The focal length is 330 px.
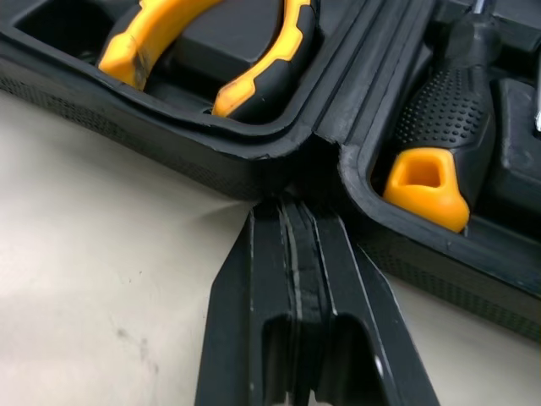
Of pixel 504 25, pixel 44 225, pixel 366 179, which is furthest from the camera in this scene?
pixel 504 25

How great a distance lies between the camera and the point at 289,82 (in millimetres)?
95

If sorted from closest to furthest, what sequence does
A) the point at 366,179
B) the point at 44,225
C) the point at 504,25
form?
the point at 366,179 < the point at 44,225 < the point at 504,25

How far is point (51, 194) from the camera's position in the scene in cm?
10.1

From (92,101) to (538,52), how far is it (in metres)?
0.157

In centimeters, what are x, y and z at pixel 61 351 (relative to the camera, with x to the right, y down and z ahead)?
(-5.3, 3.8, 8.2)

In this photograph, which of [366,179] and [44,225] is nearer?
[366,179]

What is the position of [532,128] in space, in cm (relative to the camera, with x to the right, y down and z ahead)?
(8.0, -2.2, 9.9)

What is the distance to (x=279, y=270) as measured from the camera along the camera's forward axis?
0.198 feet

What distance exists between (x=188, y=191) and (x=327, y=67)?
55 millimetres

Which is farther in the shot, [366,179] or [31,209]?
[31,209]

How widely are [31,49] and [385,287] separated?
109 millimetres

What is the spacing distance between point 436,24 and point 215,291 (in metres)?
0.123

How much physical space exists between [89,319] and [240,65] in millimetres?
83

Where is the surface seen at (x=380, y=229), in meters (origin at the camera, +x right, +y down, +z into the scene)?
(0.024, 0.006, 0.071)

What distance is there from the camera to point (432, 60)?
4.49 inches

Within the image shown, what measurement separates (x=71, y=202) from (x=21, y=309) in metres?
0.032

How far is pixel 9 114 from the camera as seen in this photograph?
0.111m

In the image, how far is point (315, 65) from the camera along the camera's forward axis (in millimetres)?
94

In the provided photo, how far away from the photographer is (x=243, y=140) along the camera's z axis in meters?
0.078

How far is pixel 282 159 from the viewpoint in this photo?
0.255 feet

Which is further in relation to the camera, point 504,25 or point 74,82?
point 504,25

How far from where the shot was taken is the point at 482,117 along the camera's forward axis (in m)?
0.091
